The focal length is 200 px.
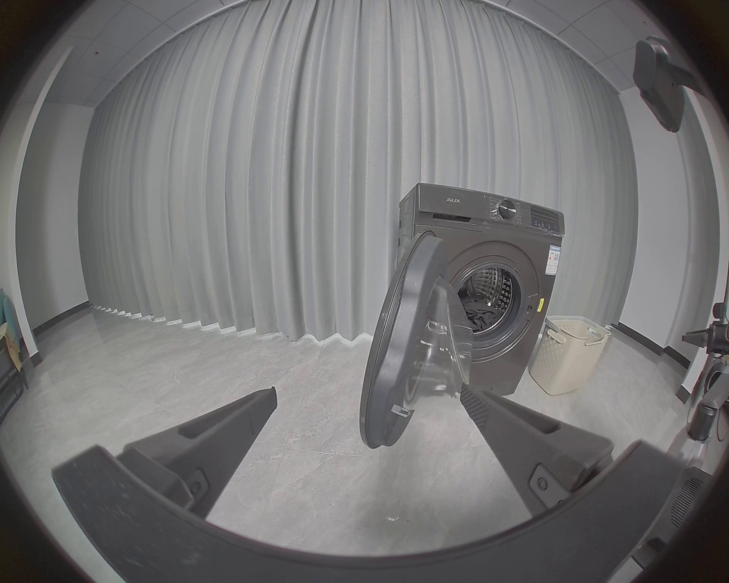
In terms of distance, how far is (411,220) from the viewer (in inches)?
23.19

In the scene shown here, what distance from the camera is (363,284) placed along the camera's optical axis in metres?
1.189

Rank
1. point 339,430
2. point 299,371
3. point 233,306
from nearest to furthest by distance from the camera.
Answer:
1. point 339,430
2. point 299,371
3. point 233,306

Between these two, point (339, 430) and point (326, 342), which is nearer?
point (339, 430)

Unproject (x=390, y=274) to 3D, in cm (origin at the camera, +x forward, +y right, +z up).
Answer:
(109.4, 14.9, 9.4)

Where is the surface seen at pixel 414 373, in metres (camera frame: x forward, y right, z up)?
(0.278, 0.076, -0.124)

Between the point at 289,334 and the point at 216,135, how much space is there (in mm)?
1373

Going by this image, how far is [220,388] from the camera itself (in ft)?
2.487

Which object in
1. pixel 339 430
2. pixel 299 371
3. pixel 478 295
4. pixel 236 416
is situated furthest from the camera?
pixel 299 371

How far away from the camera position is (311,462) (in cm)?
50.3

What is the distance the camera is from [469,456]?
1.655 ft

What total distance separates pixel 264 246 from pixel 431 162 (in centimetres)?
107.4

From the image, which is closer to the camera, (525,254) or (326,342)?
(525,254)

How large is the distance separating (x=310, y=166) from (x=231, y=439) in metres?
1.174

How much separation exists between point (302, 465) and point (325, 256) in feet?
3.251

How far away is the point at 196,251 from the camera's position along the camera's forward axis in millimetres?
1062

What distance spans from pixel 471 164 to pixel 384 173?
1.714 ft

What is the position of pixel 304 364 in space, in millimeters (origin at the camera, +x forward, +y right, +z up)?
(1012, -322, -399)

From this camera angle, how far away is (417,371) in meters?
0.282

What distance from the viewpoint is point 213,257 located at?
42.19 inches

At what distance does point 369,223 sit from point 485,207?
2.170ft

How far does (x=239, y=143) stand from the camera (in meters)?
0.870

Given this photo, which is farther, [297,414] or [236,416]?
[297,414]
